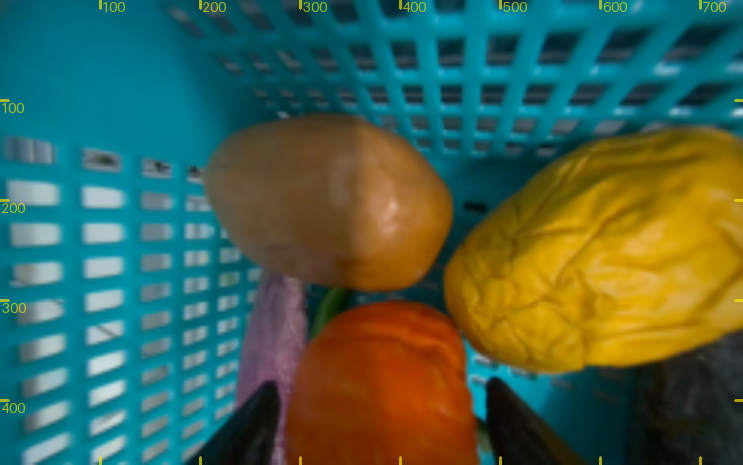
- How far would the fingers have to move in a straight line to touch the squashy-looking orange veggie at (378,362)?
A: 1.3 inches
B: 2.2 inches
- A
